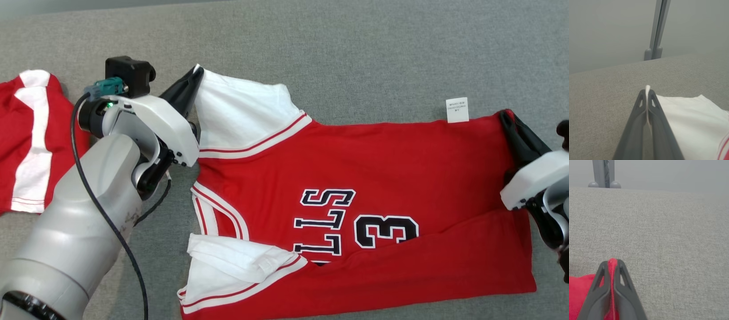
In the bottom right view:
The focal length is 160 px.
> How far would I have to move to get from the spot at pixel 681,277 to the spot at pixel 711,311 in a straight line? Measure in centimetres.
3.6 cm.
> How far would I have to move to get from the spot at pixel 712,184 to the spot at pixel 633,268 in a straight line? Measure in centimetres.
51.8 cm.
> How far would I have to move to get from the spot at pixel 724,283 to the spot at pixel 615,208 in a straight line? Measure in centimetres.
15.5 cm.
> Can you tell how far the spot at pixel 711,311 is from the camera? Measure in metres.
0.143 m.
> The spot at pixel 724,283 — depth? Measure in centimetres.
16.6 cm.
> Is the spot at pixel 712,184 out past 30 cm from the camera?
Yes.
